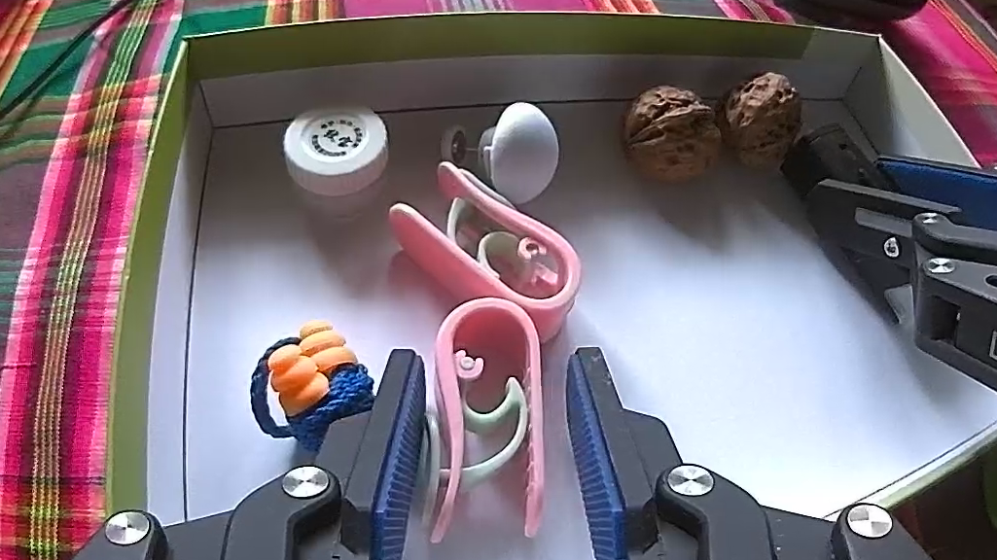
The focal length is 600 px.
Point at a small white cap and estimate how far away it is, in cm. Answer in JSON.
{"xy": [335, 153], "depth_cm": 14.3}
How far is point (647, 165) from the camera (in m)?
0.164
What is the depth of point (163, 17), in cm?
20.3
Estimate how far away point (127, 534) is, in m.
0.062
